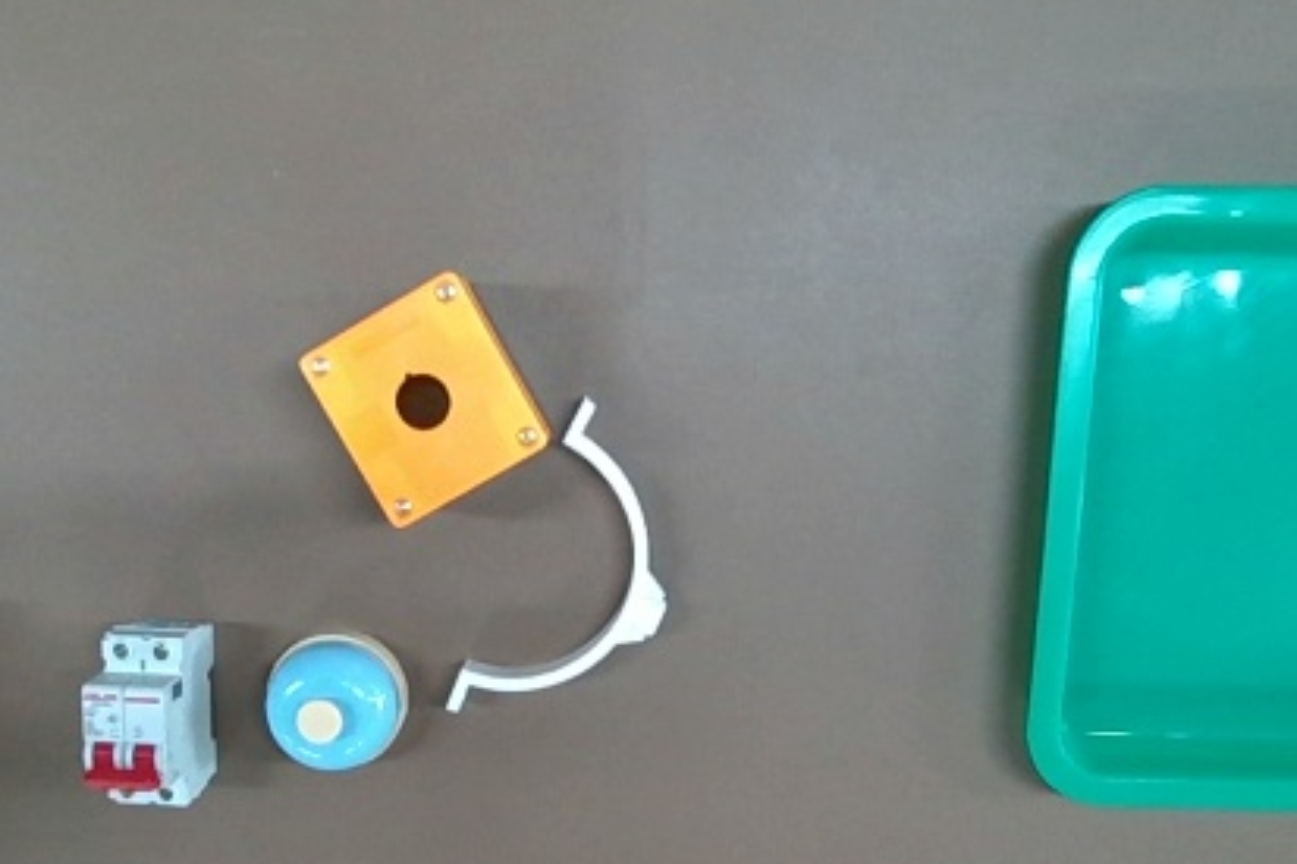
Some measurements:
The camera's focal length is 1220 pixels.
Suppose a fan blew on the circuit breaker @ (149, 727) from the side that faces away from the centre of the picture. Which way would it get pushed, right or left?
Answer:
right
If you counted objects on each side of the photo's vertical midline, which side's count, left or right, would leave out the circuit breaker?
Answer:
right
